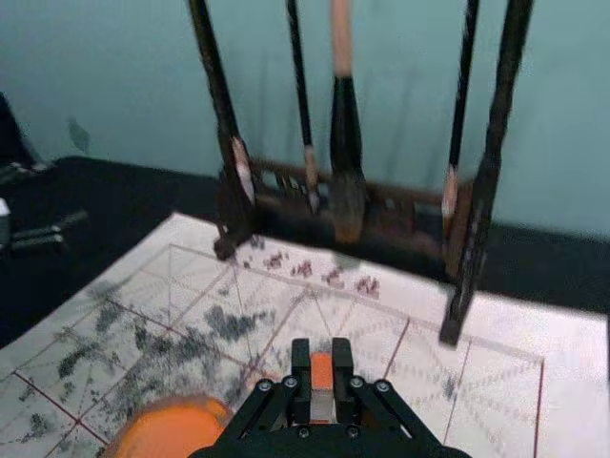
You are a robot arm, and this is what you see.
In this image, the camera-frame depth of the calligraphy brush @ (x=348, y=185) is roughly 11.7 in.
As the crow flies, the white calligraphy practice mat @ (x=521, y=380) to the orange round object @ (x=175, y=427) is 9.7 in.
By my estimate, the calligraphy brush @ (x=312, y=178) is 13.1 in from the camera.
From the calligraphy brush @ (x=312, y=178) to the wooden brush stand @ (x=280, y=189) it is 2.3 in.
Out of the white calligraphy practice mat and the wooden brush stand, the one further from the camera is the wooden brush stand.
